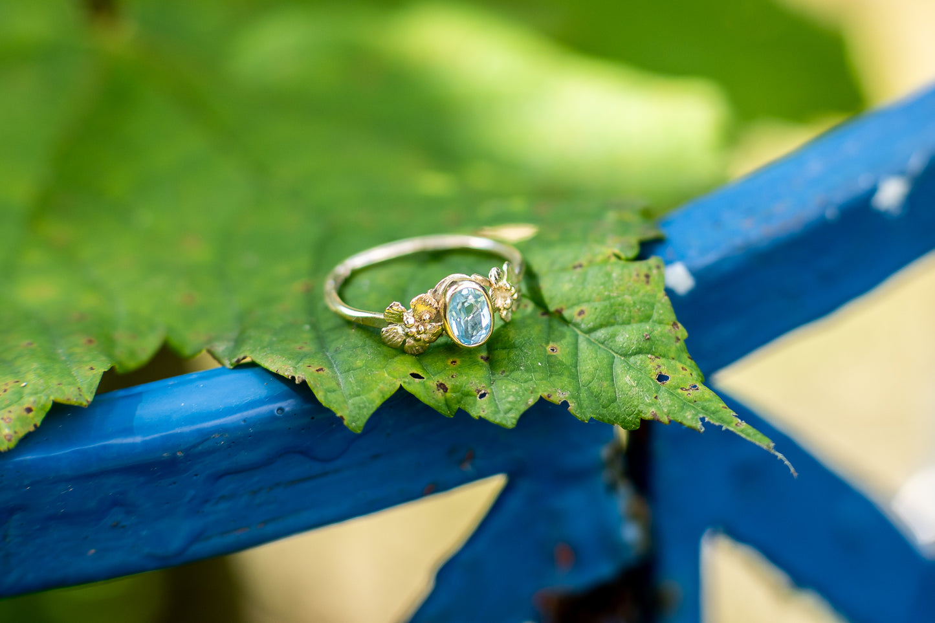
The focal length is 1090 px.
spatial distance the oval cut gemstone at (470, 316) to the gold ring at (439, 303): 0.7 centimetres
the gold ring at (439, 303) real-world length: 2.0 centimetres
